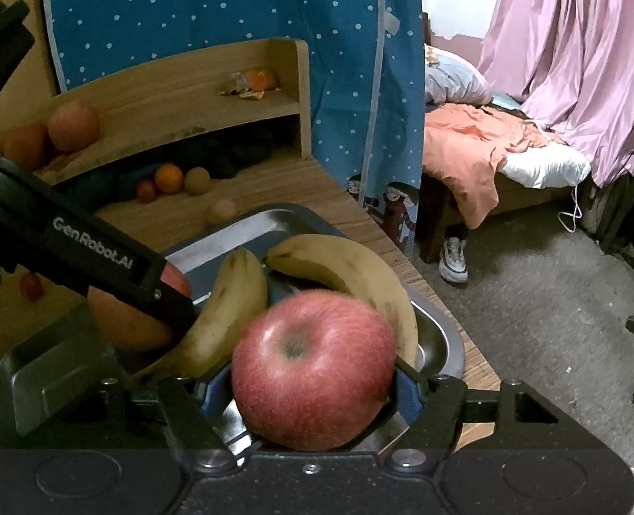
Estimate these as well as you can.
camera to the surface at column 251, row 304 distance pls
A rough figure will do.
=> 188 millimetres
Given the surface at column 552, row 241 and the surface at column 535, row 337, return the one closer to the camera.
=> the surface at column 535, row 337
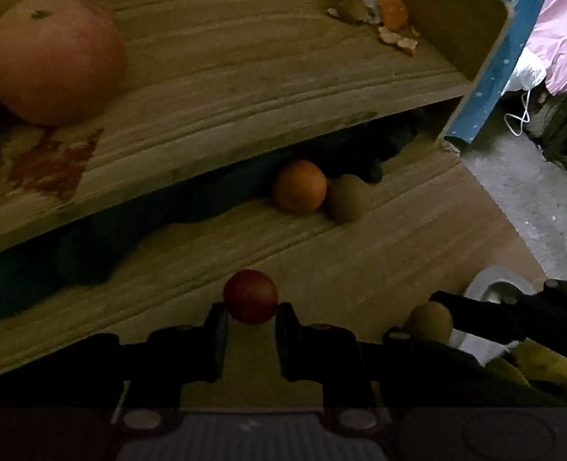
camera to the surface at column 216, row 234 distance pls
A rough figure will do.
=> 213 millimetres
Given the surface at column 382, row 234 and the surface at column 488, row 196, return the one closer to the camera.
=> the surface at column 382, row 234
